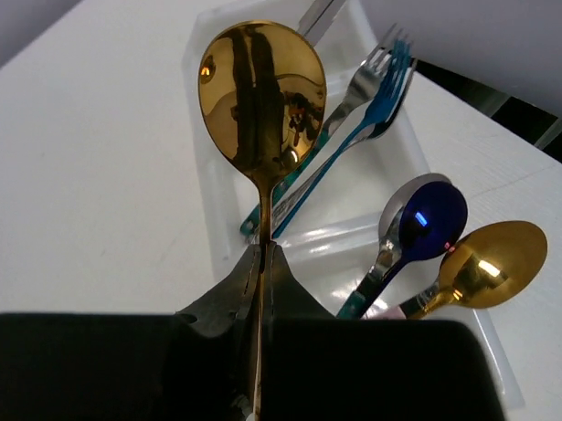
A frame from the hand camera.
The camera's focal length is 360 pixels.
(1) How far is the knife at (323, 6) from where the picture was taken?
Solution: about 32.4 centimeters
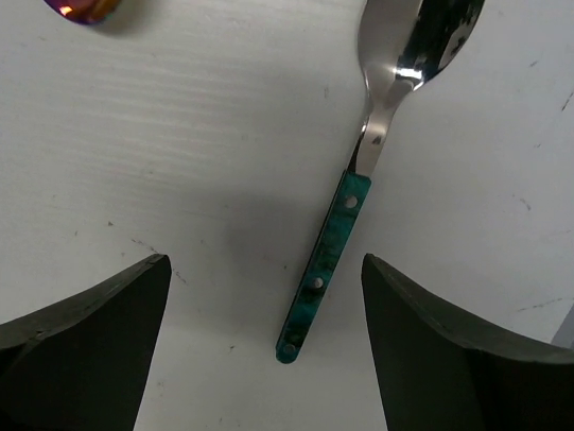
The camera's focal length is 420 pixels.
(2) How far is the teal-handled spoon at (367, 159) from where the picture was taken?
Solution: about 18.5 centimeters
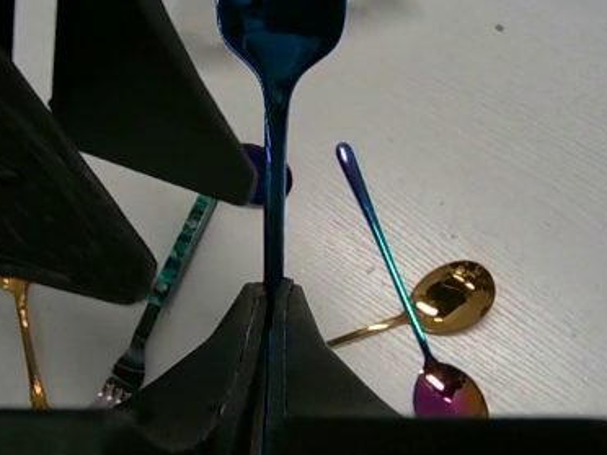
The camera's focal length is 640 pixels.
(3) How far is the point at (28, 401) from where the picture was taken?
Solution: about 41.5 centimeters
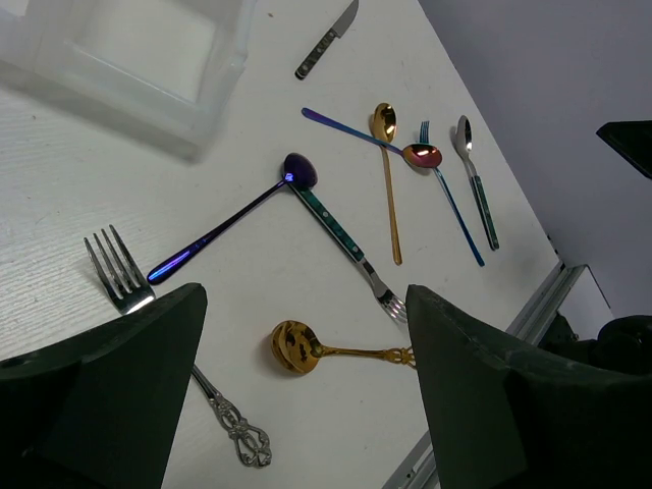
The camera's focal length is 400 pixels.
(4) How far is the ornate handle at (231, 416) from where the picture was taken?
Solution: about 28.9 centimeters
